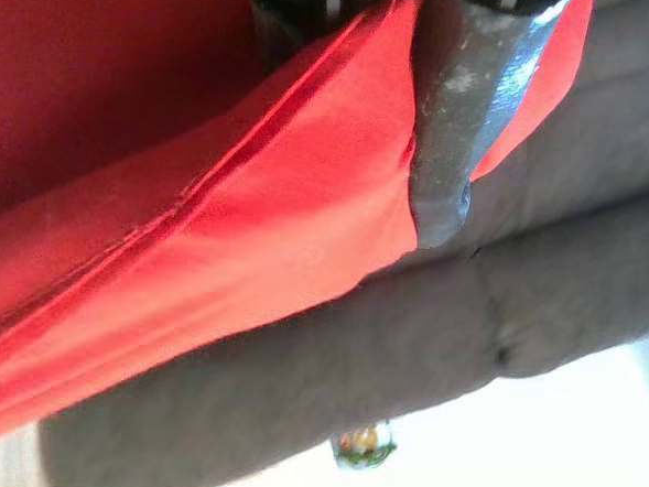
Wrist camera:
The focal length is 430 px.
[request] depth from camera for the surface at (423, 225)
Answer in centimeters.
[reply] 8.1 cm.
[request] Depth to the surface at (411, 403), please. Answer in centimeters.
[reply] 61.5 cm.
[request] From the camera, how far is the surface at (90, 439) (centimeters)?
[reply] 56.4 cm.
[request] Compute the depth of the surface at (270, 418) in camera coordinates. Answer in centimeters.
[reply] 57.4 cm.
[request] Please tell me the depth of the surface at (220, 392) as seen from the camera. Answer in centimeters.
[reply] 57.2 cm.
